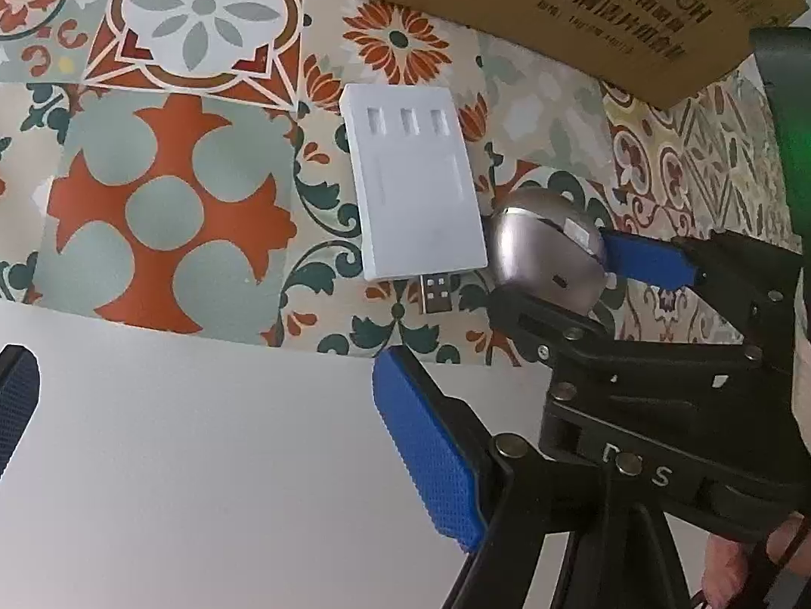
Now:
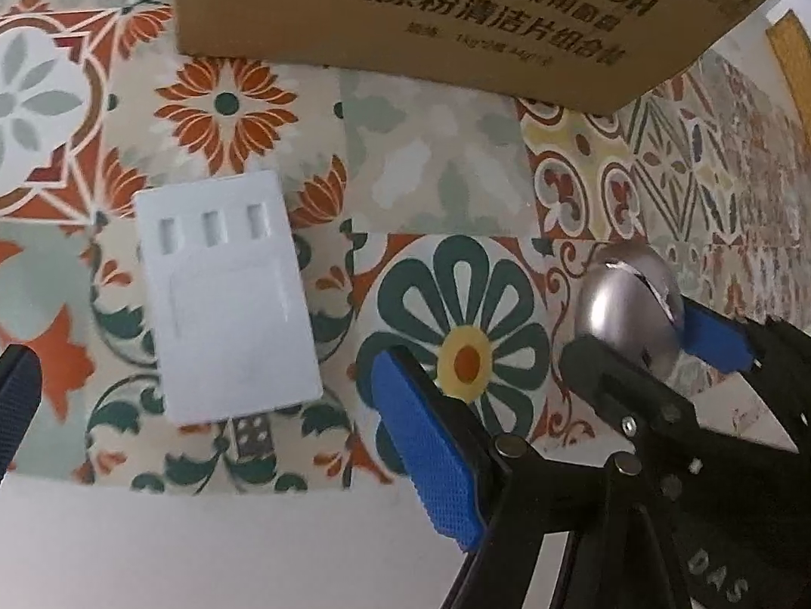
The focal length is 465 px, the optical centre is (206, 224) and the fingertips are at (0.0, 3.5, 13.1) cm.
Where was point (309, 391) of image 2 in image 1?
[478, 260]
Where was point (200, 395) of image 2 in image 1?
[400, 251]
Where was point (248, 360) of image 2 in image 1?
[436, 227]
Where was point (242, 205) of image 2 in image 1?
[428, 108]
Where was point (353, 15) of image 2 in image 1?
out of view
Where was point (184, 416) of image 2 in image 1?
[387, 269]
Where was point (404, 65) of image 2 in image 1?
[525, 37]
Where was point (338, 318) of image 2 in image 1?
[485, 215]
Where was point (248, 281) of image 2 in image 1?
[434, 166]
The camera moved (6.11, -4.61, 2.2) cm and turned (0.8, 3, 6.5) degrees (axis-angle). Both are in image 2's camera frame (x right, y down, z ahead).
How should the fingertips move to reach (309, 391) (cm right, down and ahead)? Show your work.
Match in image 1: (478, 260)
Lens distortion: large, but it mostly cancels out here
Corrected for the turn = (478, 260) rotated by (-0.8, -3, -6.5) degrees = (449, 237)
Disparity in y = 237 − 391 = -154 px
Pixels from centre = 237 − 224 = 13 px
Depth = (focal length × move down − pixels from centre × move ahead) ÷ disparity = (465 × (-4.61) − 13 × 2.2) ÷ (-154) = (-2143.65 − 28.6) ÷ (-154) = -2172.25 ÷ (-154) = 14.1 cm
Right of the camera ≈ 3.3 cm
Down from the camera ≈ 5.4 cm
From the fingertips = (right, down, depth) − fingertips = (3.3, 5.4, 14.1) − (0.0, 3.5, 13.1) = (3.3, 1.9, 1.0) cm
Would the fingertips close on that exact spot? no
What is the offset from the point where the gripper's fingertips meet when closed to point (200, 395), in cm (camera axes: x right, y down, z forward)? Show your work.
Match in image 1: (400, 251)
Lens distortion: too large to triangulate
Depth by eye ≈ 13.1 cm
Right of the camera ≈ -0.2 cm
Down from the camera ≈ 5.0 cm
From the fingertips = (right, down, depth) − fingertips = (-0.2, 5.0, 13.1) − (0.0, 3.5, 13.1) = (-0.2, 1.5, 0.0) cm
Would the fingertips close on that exact spot? maybe
